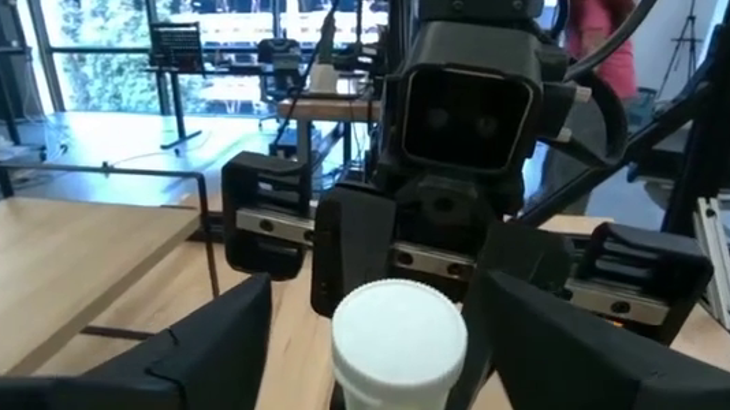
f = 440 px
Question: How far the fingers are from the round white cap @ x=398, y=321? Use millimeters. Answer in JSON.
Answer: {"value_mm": 23}

